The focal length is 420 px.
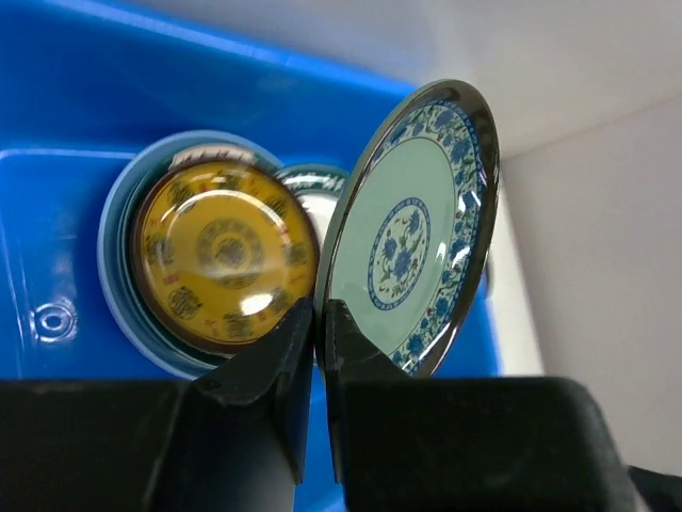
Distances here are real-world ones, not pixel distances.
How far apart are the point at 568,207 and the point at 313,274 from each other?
22.97 inches

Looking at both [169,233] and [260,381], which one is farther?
[169,233]

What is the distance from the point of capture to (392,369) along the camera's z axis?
84mm

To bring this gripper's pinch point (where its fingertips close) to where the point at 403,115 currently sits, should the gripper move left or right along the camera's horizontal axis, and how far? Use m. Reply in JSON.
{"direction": "right", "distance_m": 0.027}

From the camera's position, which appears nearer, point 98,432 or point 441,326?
point 98,432

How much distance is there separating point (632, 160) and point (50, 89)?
76.0 cm

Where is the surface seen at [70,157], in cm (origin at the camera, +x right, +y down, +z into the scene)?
(-19.3, -7.4, 29.2)

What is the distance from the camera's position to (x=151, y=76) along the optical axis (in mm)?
245

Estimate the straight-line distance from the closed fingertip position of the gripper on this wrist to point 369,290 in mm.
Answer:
30

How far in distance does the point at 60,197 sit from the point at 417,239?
24.8cm

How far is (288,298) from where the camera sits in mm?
332

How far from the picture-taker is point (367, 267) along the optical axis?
16.9cm

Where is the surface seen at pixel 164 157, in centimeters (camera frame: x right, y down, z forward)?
(-12.6, -7.4, 29.2)

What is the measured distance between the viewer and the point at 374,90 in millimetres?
343

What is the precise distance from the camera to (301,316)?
4.78 inches

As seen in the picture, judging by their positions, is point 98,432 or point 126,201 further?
point 126,201

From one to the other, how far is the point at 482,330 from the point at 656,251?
445mm

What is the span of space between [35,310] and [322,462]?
0.218 metres

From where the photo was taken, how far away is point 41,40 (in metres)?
0.198

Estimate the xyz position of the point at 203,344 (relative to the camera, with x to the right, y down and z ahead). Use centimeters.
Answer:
(-9.6, 5.6, 28.3)

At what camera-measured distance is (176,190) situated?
0.292m

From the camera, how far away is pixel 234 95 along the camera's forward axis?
29.1 cm

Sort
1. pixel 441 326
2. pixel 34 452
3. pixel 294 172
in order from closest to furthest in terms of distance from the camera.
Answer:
pixel 34 452, pixel 441 326, pixel 294 172

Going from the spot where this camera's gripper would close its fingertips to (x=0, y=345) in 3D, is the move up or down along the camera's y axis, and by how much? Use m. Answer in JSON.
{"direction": "down", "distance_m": 0.033}

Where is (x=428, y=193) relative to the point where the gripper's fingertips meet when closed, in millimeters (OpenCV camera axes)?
(44, -47, 39)

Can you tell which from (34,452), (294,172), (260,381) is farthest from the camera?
(294,172)

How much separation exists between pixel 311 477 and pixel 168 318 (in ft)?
0.476
